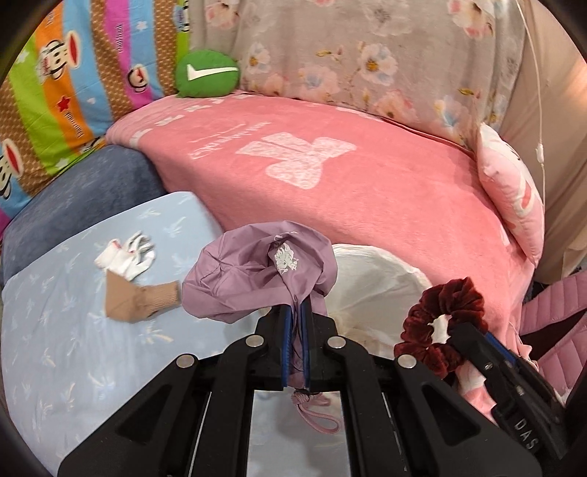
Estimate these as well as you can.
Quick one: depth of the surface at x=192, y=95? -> It's about 0.899 metres away.
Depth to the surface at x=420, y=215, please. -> Close to 0.390 metres.
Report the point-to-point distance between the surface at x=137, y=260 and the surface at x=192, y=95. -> My estimate is 1.025 metres.
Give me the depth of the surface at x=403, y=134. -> Its depth is about 0.682 metres.
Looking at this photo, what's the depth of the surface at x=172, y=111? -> I'd estimate 0.732 metres.
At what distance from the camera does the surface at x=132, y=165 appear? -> 0.575 metres from the camera.
